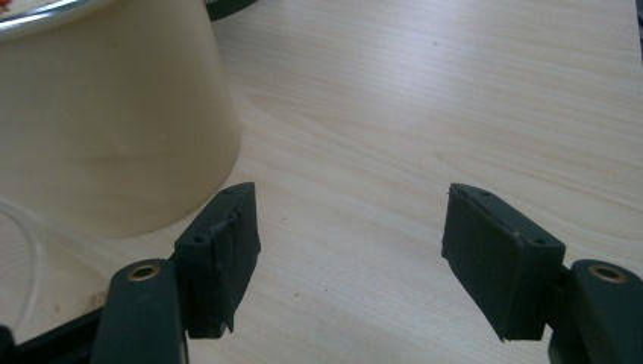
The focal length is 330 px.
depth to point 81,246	193 mm
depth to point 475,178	211 mm
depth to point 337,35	288 mm
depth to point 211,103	177 mm
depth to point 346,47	279 mm
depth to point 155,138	149 mm
